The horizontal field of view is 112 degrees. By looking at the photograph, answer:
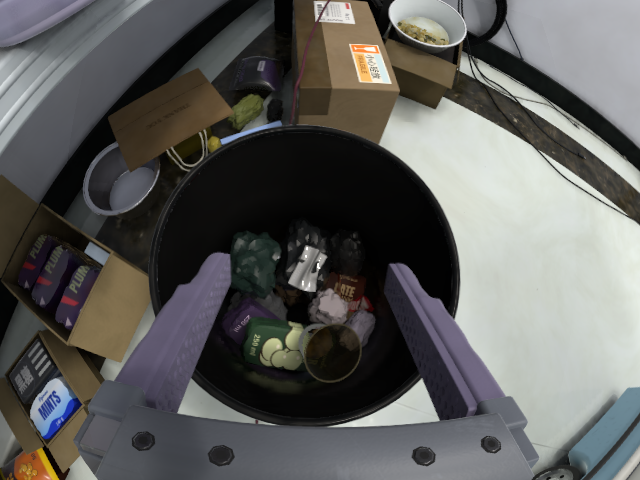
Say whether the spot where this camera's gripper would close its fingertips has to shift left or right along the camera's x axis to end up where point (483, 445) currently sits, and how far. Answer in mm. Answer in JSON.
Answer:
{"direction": "right", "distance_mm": 38}

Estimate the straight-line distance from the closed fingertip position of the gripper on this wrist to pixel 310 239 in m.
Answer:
0.269

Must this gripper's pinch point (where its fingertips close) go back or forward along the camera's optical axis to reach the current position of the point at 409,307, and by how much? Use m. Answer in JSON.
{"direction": "back", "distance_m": 0.037}

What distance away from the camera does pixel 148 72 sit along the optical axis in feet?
2.050

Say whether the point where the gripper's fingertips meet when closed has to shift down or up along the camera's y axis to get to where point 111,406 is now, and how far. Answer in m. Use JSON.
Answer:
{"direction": "down", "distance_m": 0.022}

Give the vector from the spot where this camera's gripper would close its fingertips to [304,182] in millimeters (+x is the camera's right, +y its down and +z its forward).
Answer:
(-13, -87, 227)

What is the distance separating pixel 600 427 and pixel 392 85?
81.4 cm

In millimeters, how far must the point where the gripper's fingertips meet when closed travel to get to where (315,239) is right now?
269

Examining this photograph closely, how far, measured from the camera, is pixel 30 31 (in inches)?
2.93

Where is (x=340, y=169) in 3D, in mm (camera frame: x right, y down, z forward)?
(23, -80, 363)

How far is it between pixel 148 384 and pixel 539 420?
737mm

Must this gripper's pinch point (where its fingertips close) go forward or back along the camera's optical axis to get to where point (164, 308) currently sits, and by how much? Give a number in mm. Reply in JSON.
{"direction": "back", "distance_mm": 60}

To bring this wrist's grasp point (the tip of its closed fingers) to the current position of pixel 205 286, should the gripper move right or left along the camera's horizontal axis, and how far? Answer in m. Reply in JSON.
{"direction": "left", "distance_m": 0.041}

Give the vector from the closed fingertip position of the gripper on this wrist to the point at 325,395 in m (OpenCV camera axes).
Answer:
(0.011, 0.140, 0.138)

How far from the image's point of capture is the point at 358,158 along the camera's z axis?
338mm

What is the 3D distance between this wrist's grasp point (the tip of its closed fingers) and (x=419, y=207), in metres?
0.195

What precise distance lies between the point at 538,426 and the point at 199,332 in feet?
2.357

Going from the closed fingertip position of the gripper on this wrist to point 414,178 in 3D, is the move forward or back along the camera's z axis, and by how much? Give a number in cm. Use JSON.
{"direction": "forward", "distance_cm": 13.9}

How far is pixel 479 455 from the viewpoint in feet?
0.159

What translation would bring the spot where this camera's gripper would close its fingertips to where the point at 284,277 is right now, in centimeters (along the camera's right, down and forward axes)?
(-4.1, 3.2, 26.0)
